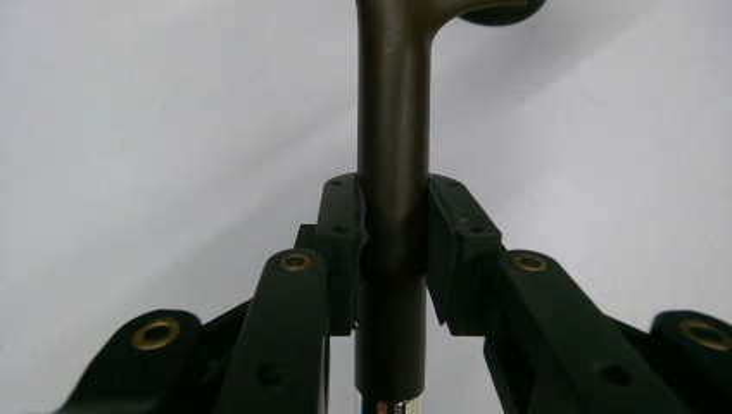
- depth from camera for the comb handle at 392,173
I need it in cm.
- 8.7cm, roughly.
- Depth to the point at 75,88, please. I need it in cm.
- The point at 75,88 sits about 21.1cm away.
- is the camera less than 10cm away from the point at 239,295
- no
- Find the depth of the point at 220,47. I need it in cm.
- 22.3cm.
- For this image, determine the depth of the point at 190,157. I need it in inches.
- Close to 8.0in.
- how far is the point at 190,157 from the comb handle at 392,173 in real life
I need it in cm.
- That's roughly 15.6cm.
